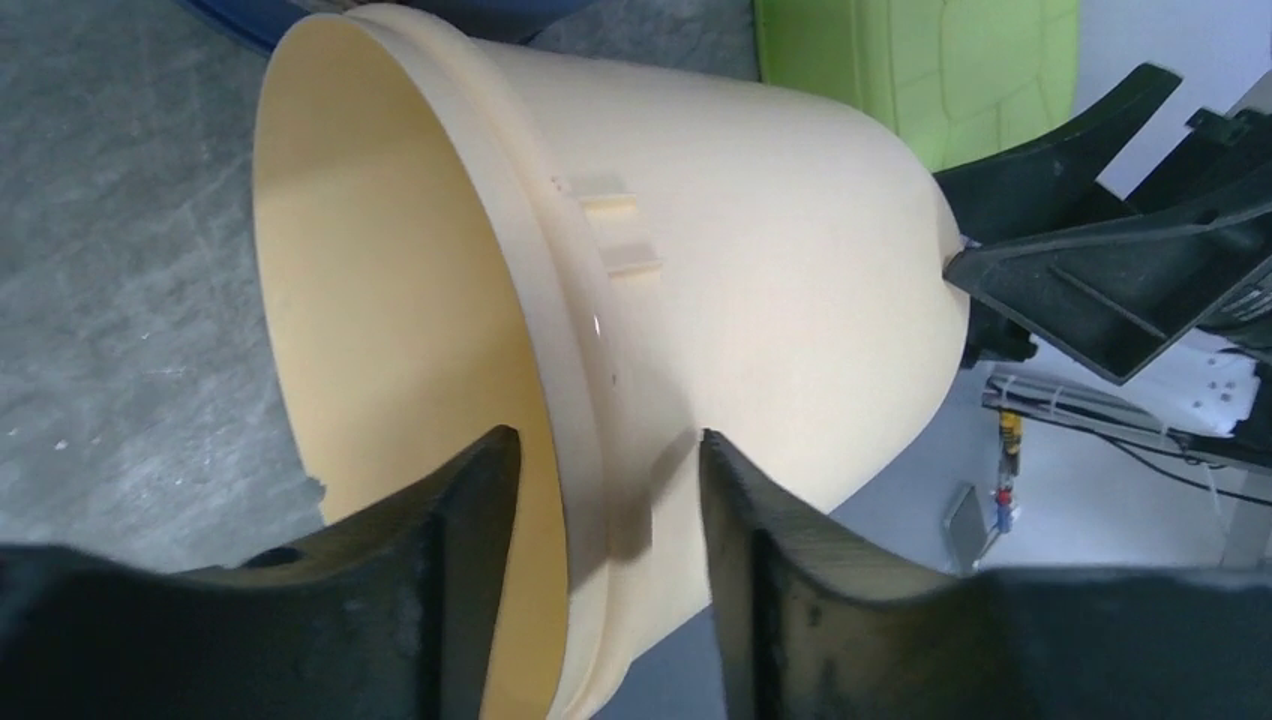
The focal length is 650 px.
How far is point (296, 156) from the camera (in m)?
0.22
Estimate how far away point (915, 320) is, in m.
0.24
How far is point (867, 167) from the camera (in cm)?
22.8
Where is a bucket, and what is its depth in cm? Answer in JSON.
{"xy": [597, 254], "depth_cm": 13.6}
